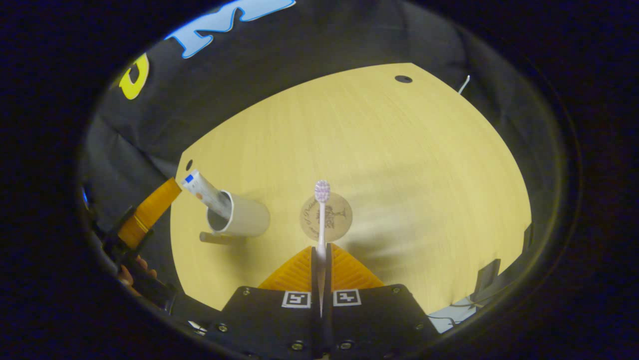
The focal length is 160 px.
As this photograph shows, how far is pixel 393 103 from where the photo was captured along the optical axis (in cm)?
32.4

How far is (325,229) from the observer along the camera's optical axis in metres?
0.269

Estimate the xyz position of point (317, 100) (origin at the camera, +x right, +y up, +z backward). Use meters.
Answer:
(-0.009, 0.275, -0.409)

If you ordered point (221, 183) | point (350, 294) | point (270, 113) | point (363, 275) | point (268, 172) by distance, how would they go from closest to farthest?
point (350, 294) < point (363, 275) < point (268, 172) < point (221, 183) < point (270, 113)

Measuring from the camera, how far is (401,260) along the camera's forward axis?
0.211 meters

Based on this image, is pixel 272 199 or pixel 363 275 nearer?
pixel 363 275

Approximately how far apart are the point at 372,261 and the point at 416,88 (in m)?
0.499

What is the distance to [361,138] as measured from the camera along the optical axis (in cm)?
31.6

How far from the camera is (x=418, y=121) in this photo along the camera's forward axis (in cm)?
28.6

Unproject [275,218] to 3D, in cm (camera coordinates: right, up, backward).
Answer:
(-9.1, -7.9, -31.1)

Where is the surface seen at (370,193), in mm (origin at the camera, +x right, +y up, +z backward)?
(88, -19, -271)

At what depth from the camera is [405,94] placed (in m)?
0.322

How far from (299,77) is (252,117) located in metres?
0.228

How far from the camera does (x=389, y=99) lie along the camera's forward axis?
33.2 centimetres

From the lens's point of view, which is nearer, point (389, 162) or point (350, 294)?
point (350, 294)

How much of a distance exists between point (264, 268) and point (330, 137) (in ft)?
1.154

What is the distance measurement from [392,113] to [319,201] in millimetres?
310

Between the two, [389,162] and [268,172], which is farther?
[268,172]

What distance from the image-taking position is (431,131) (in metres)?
0.269

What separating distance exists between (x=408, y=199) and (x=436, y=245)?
10.7 centimetres

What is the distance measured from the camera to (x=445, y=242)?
7.63 inches

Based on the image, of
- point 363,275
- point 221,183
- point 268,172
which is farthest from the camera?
point 221,183

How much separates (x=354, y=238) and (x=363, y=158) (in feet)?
0.553
